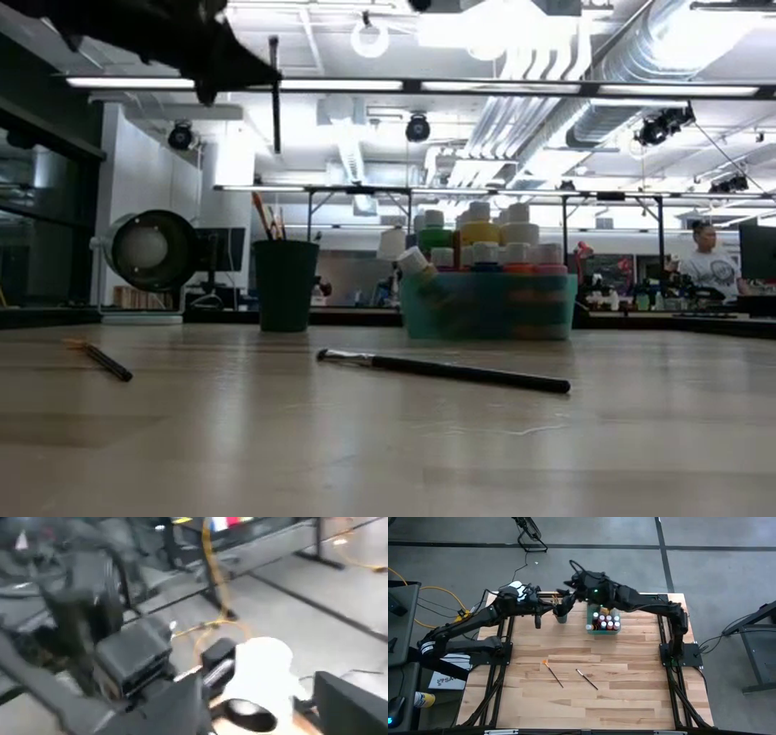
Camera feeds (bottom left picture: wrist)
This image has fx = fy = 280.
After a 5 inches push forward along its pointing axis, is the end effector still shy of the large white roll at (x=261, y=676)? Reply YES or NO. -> YES
